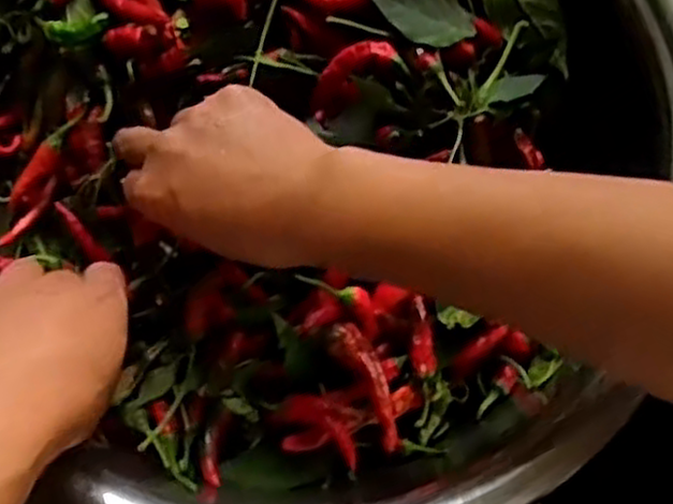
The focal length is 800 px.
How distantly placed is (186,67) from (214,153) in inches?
3.72

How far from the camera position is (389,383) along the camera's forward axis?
1.320 feet

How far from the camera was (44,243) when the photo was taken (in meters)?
0.451

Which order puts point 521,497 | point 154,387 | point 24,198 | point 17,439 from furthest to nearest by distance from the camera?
1. point 24,198
2. point 154,387
3. point 521,497
4. point 17,439

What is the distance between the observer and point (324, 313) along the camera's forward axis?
399 mm

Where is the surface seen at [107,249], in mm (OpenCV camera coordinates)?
(-125, -1, 439)

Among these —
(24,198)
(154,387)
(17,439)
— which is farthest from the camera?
(24,198)

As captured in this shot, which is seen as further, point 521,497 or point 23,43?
point 23,43

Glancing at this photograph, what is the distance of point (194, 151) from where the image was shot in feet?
1.154

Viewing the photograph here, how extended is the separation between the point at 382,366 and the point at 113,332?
138 millimetres

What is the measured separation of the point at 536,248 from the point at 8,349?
191mm

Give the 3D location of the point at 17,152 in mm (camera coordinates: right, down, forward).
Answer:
(-175, -55, 441)

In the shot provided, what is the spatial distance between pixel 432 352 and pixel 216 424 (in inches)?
4.51

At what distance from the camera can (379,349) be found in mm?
417

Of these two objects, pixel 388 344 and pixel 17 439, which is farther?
pixel 388 344

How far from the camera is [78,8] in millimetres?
437

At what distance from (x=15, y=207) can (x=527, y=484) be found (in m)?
0.300

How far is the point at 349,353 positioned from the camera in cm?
39.7

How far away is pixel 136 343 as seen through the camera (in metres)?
0.387

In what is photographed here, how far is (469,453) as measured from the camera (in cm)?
39.8

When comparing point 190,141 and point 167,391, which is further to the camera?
point 167,391

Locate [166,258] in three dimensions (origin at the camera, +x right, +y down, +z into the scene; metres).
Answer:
(-0.093, 0.004, 0.442)

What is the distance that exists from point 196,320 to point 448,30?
0.631 feet
